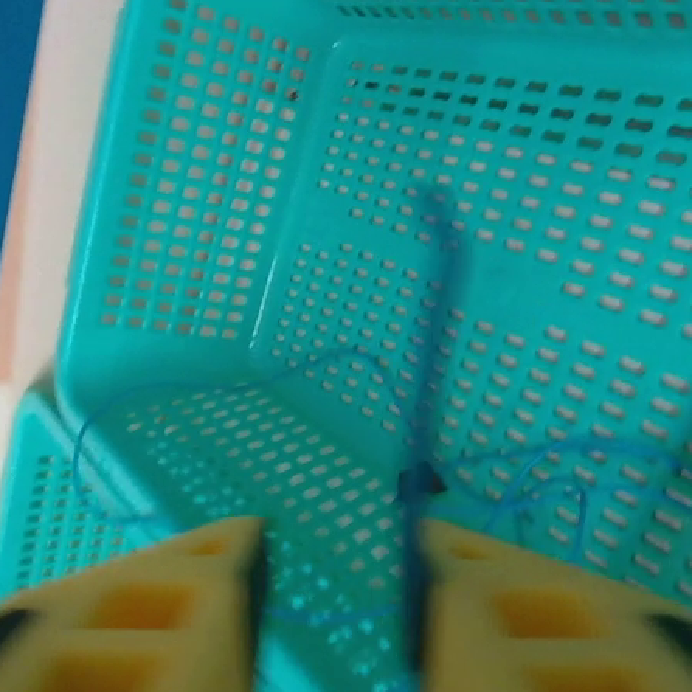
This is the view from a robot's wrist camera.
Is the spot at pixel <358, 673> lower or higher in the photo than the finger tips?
lower
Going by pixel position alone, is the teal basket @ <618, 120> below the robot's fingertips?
no
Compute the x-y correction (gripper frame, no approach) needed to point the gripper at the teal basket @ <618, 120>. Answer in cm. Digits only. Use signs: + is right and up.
[10.3, 4.1]
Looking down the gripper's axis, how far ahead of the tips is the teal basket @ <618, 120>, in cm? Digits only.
16.7
